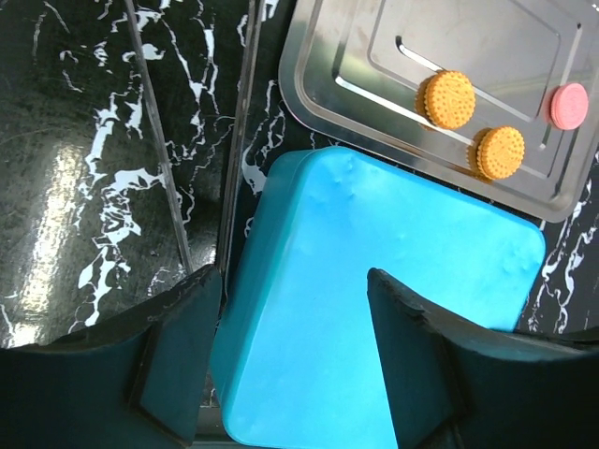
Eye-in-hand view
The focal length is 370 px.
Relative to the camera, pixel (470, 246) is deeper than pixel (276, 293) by 1.3 inches.
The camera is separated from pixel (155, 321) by 3.4 inches.
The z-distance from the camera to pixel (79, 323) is 9.1 inches.
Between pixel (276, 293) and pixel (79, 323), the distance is 5.3 inches.
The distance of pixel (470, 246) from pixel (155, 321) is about 8.3 inches.
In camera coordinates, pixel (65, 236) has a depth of 8.7 inches.
